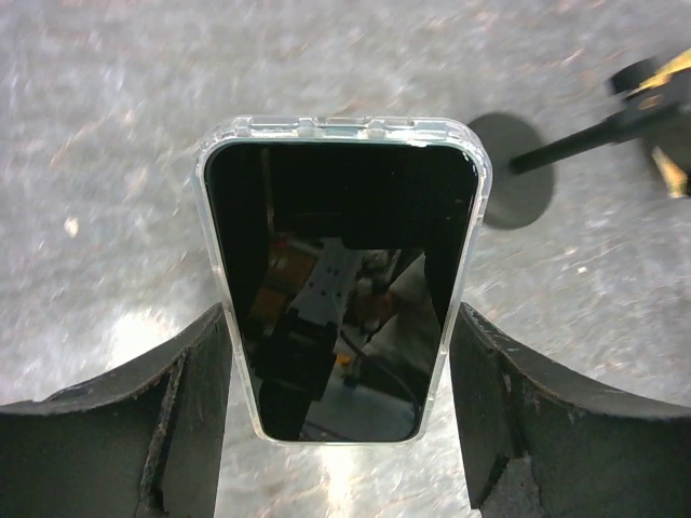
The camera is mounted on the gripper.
Question: What does the phone located at (341, 221) measure across? A rough figure will do.
Answer: Around 7 cm across.

